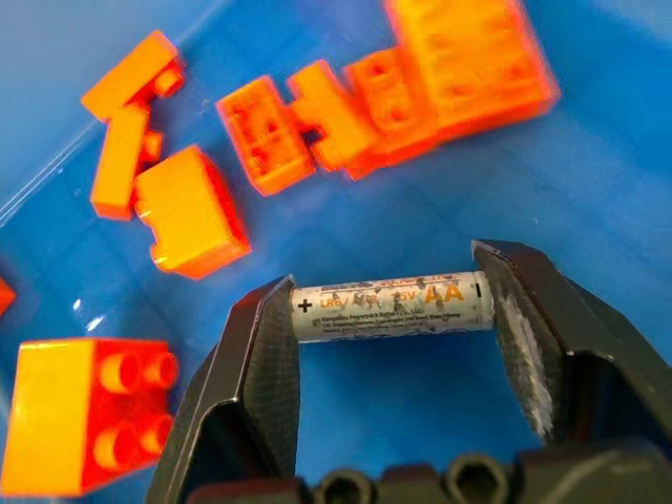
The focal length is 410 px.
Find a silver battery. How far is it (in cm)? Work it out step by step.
Pixel: (392, 308)
Endpoints: (293, 315), (491, 299)
Size in the image = √((491 - 293)² + (315 - 299)²) = 199 px
Real size ≈ 4.5 cm
Distance = focal length × real size / size in the image = 410 × 4.5 / 199 = 9.3 cm
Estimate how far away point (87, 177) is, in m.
0.14
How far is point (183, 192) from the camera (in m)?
0.11
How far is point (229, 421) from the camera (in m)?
0.06
